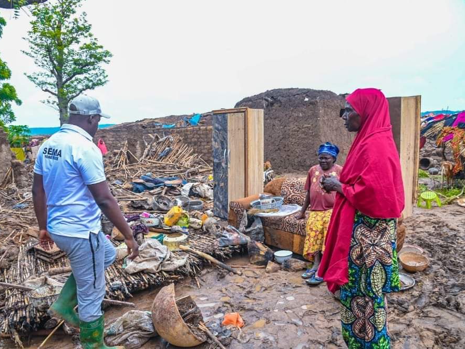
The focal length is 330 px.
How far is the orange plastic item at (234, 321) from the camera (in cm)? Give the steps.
Edge pixels: (221, 322), (244, 322)
Physical size ≈ 20.9 cm
Apparent size = 244 − 221 = 23 px
Distance from the camera = focal length × physical size ÷ apparent size = 330 × 20.9 ÷ 23 = 299.9 cm
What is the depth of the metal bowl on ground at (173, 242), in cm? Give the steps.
Edge pixels: (162, 241), (187, 241)
Physical size ≈ 35.8 cm
Apparent size = 187 − 162 = 25 px
Distance from the camera = focal length × physical size ÷ apparent size = 330 × 35.8 ÷ 25 = 472.6 cm
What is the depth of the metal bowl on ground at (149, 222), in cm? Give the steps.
Edge pixels: (140, 220), (160, 220)
Physical size ≈ 32.0 cm
Apparent size = 160 − 140 = 20 px
Distance from the camera = focal length × physical size ÷ apparent size = 330 × 32.0 ÷ 20 = 528.0 cm
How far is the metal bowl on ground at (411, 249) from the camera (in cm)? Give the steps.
Edge pixels: (399, 251), (424, 251)
Physical size ≈ 31.9 cm
Apparent size = 424 − 399 = 25 px
Distance from the camera = focal length × physical size ÷ apparent size = 330 × 31.9 ÷ 25 = 421.1 cm
